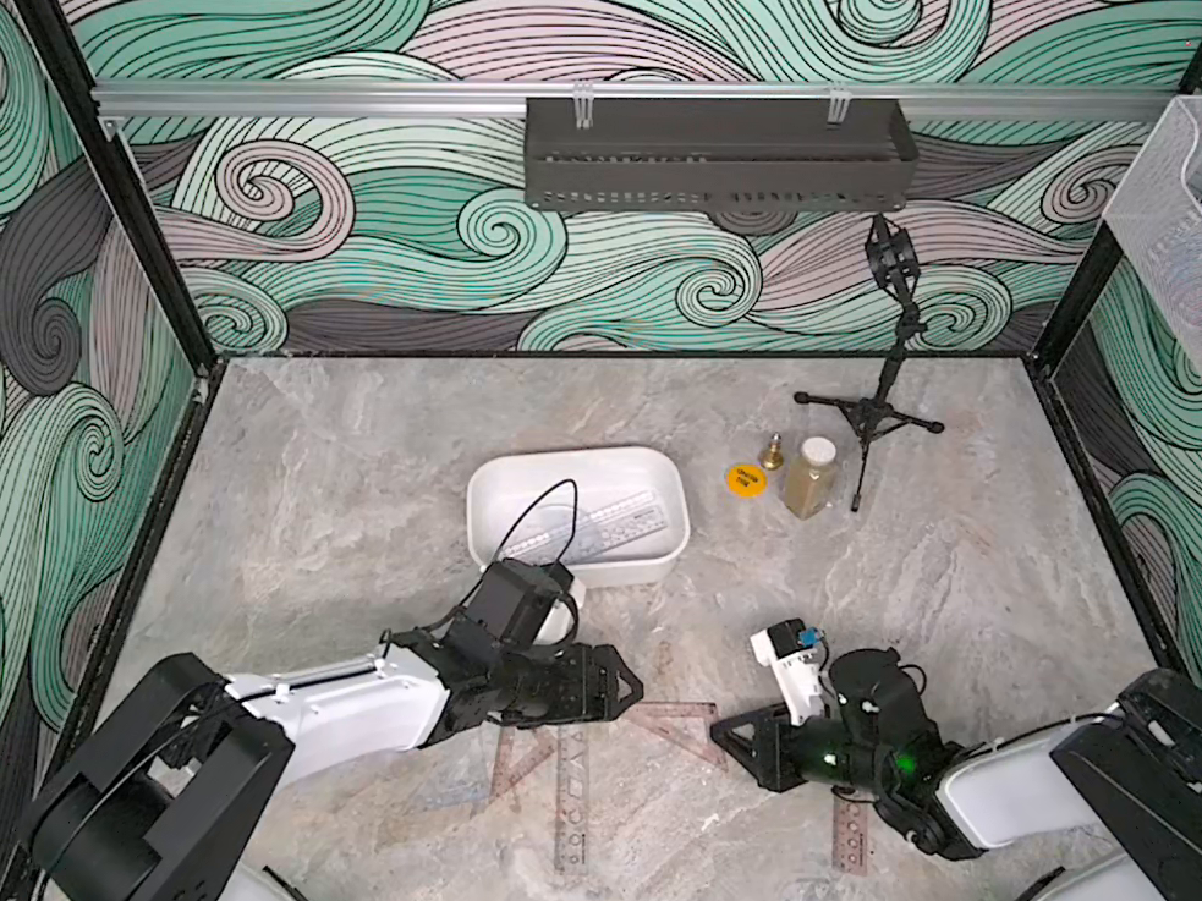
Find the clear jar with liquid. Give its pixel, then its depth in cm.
(810, 482), 100.7 cm
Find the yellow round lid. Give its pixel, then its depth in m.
(742, 479), 1.099 m
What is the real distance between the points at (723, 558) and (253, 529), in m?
0.56
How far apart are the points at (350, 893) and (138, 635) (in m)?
0.37
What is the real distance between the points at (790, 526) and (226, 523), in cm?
67.1
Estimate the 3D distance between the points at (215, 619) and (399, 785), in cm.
28.5
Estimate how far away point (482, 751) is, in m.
0.88
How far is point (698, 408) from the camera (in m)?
1.18
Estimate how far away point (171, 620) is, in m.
0.97
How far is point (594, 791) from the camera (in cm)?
86.1
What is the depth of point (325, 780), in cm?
86.6
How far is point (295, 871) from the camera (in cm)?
81.1
